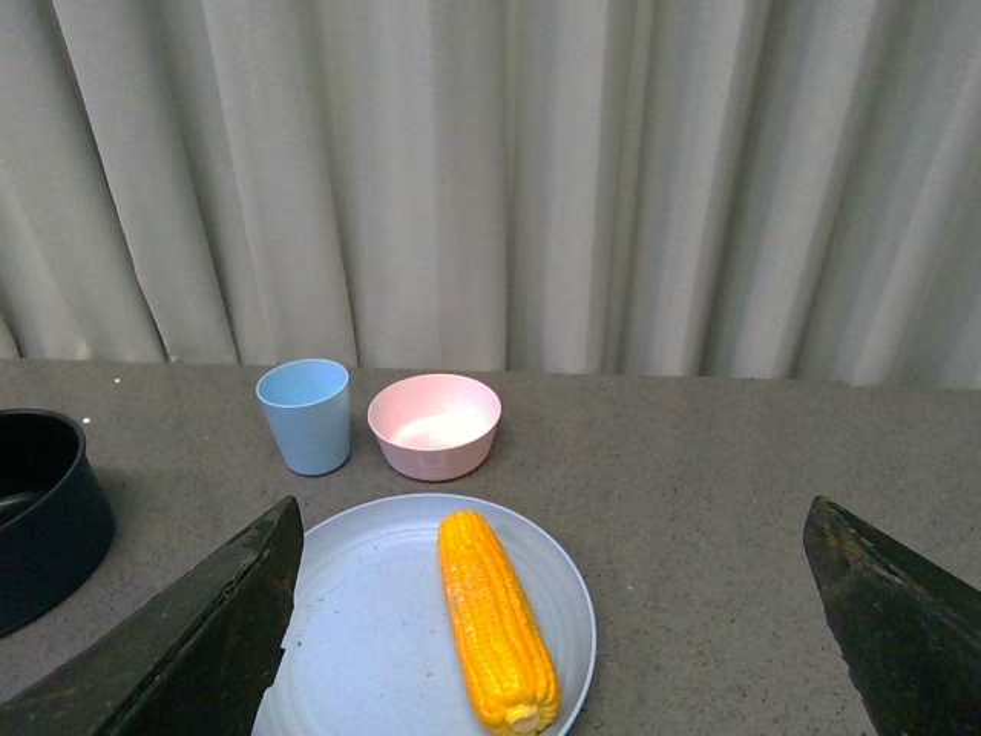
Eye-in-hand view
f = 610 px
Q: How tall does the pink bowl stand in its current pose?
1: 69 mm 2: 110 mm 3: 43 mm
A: 3
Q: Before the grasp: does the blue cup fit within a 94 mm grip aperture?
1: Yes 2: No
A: 1
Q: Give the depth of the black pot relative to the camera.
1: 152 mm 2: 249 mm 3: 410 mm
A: 3
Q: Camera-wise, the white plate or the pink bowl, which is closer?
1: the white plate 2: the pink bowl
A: 1
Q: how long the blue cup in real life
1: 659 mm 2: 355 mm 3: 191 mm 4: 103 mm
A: 4
